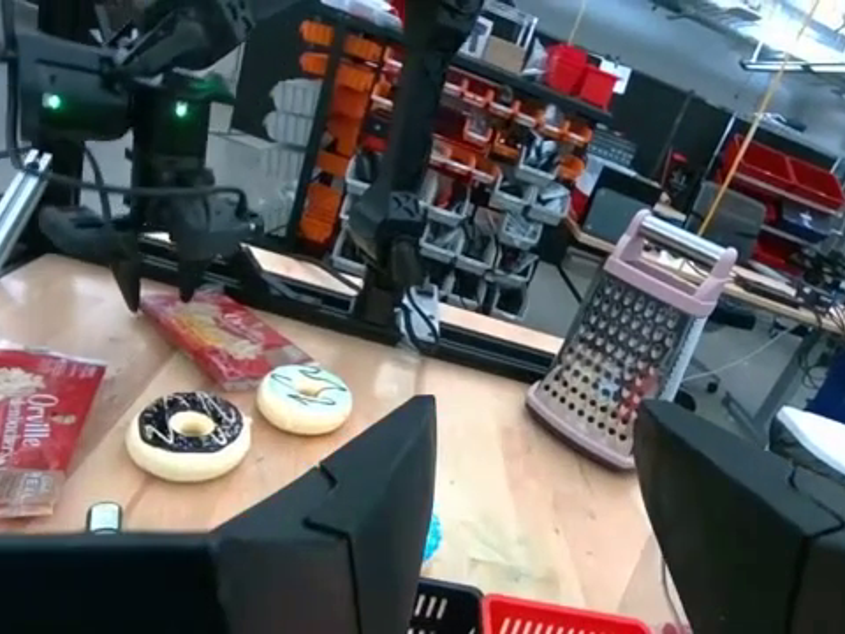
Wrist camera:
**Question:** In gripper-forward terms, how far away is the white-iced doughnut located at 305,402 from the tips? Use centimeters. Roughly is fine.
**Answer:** Depth-wise, along the approach, the white-iced doughnut located at 305,402 lies in front of the fingers by 34cm.

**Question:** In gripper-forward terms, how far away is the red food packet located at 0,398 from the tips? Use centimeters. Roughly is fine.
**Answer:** Depth-wise, along the approach, the red food packet located at 0,398 lies in front of the fingers by 25cm.

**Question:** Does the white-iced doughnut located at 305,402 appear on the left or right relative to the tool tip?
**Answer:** Relative to the end effector, the white-iced doughnut located at 305,402 falls on the left.

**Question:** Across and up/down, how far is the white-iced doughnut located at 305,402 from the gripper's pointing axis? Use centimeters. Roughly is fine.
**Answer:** In the tool frame, pointing the fingers straight at the white-iced doughnut located at 305,402 calls for a shift of 16cm to the left and 18cm down.

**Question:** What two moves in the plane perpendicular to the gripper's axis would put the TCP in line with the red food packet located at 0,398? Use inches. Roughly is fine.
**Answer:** To line the gripper up with the red food packet located at 0,398 in its own frame, it should move 14in to the left and 5in down.

